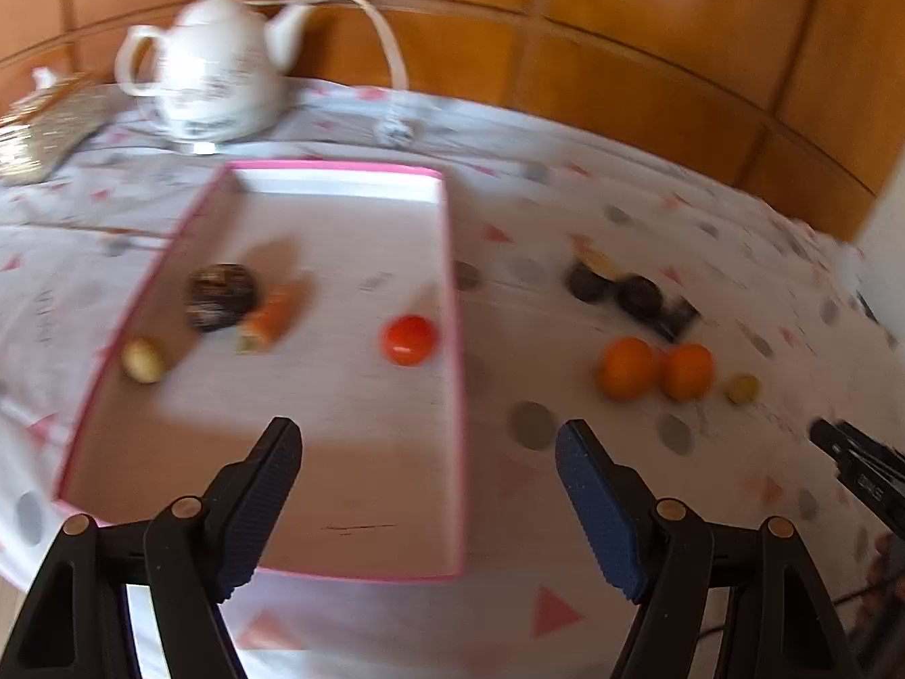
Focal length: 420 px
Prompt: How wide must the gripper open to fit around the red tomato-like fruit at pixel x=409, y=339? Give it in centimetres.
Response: 3.0 centimetres.

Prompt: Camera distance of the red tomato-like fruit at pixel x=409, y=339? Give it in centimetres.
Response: 21.6 centimetres.

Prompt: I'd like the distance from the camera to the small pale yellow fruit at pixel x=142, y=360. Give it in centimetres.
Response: 18.2 centimetres.

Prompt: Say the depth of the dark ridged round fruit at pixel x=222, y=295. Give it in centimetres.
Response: 21.7 centimetres.

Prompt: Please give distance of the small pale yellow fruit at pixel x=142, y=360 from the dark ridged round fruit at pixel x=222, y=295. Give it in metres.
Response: 0.060 metres.

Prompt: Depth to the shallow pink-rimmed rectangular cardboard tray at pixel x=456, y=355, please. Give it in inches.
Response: 8.0 inches.

